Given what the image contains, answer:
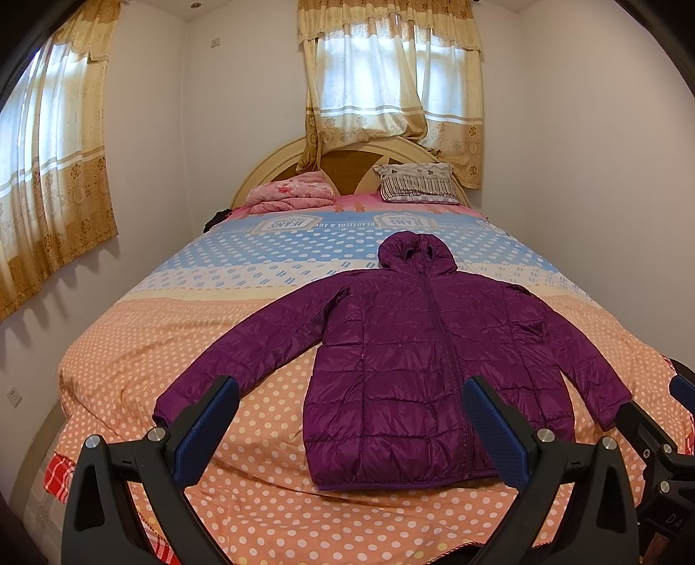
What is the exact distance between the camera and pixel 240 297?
23.00 inches

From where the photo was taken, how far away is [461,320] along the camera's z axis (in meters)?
0.44

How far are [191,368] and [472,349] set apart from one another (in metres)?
0.43

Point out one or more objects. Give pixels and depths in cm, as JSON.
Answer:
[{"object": "striped pillow", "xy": [417, 187], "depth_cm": 152.5}, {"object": "folded pink blanket", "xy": [291, 195], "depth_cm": 140.1}, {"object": "purple hooded puffer jacket", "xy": [403, 361], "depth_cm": 35.4}, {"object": "bed", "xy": [173, 339], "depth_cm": 44.0}]

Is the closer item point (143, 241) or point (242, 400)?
point (242, 400)

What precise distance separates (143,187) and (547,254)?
2.82 meters

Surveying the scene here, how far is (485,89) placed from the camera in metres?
1.29

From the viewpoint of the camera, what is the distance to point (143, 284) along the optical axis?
674 mm

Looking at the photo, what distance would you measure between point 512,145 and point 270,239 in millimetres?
1848

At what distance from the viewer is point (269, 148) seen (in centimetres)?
164.8

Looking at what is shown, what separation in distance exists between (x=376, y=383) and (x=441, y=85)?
1988 millimetres

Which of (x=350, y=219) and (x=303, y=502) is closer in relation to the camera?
(x=303, y=502)

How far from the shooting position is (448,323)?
0.43m

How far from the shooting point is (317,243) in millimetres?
875

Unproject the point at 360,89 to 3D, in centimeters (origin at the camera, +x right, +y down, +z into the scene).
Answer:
(8.1, -138.6, 137.3)

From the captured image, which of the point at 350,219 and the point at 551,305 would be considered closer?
the point at 551,305

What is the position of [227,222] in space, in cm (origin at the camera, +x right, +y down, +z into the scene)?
(-65.5, -41.1, 130.1)

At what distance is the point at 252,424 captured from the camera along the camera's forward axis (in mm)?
291
